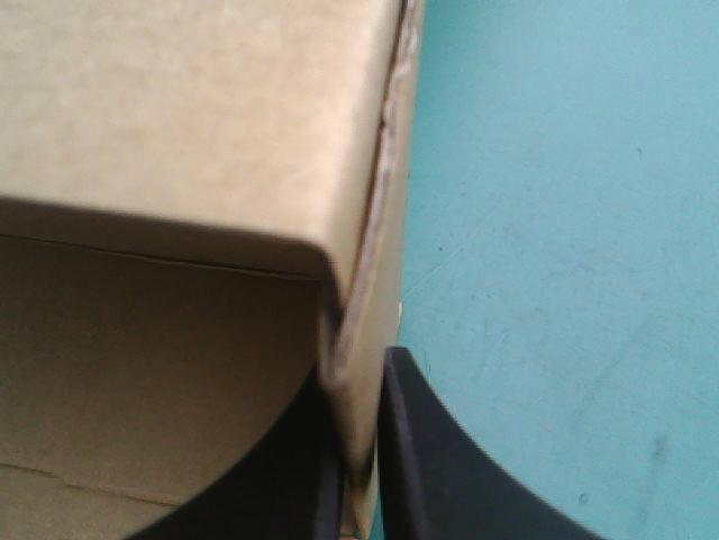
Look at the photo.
Question: Any idea how far the surface at (692, 152) is from the surface at (506, 255)?
Answer: approx 11.1 centimetres

Question: The surface at (595, 50) further away than the surface at (506, 255)? (yes/no)
Answer: Yes

Question: Do you think the surface at (624, 362) or the surface at (692, 152) is closer to the camera?
Answer: The surface at (624, 362) is in front.

